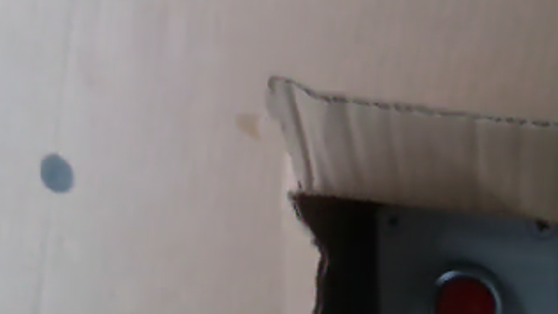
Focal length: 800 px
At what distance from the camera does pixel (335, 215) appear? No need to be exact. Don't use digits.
Eleven inches

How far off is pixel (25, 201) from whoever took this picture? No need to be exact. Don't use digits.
Nineteen inches

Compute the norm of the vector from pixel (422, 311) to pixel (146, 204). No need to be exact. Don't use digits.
Eight inches

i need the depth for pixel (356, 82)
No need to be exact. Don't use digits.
Sixteen inches

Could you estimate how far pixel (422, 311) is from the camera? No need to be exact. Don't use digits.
Twelve inches

